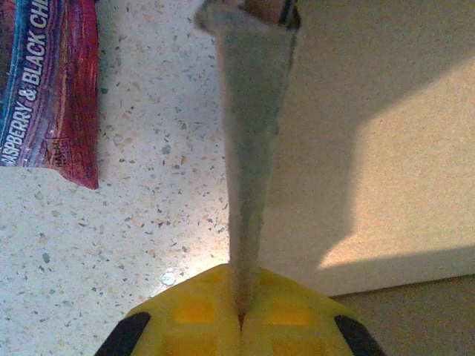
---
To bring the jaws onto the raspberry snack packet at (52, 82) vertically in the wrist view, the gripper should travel 5.6 centimeters up.
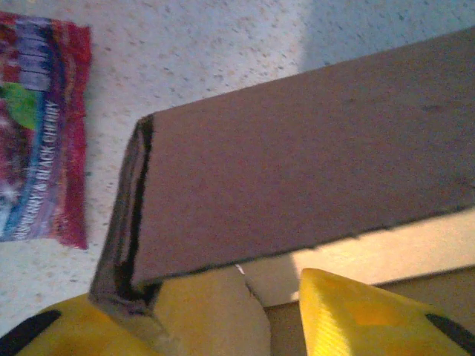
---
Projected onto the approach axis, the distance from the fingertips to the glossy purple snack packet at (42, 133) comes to 6.5 centimeters.
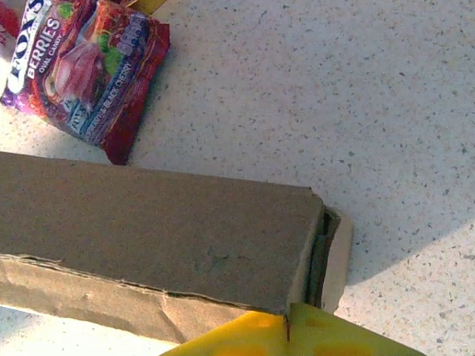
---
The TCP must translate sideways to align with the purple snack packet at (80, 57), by 16.4 centimeters to the left.
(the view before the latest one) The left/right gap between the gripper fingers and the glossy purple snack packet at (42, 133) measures 9.8 centimeters to the left.
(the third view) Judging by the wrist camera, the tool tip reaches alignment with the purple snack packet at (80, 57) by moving up.
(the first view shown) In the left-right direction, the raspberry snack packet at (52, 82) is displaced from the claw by 7.0 centimeters to the left.
